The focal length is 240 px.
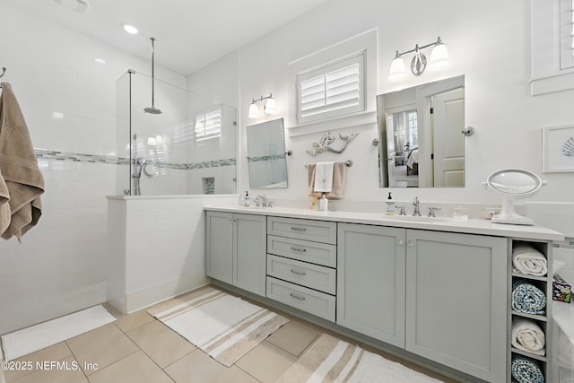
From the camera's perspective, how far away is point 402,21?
194 cm

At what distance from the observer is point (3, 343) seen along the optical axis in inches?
67.3

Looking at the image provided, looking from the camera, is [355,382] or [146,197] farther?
[146,197]

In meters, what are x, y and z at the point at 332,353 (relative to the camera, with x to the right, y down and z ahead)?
(0.29, 1.04, 1.56)

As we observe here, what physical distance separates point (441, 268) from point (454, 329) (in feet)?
1.03

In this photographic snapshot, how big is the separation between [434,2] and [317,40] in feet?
3.31

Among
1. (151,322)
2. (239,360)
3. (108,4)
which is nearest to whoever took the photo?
(239,360)

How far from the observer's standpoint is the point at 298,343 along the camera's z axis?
1675 millimetres

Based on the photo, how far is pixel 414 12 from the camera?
189 cm

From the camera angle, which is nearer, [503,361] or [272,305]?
[503,361]

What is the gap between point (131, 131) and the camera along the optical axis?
2.61 m

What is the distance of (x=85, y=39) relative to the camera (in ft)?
8.83

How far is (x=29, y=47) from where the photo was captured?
7.59 ft

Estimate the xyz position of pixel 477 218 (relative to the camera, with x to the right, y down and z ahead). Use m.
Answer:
(1.27, 0.18, 1.62)

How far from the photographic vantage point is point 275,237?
2.05 meters

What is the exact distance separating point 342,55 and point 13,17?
3030mm

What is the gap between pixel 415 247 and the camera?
1396 mm

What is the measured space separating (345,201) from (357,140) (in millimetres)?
552

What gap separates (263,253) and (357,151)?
48.2 inches

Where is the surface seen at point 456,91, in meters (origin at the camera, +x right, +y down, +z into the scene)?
(1.20, -0.71, 1.72)

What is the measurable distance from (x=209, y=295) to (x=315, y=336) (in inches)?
46.1

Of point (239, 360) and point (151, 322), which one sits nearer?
point (239, 360)

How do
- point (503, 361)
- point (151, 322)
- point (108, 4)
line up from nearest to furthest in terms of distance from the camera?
point (503, 361) → point (151, 322) → point (108, 4)
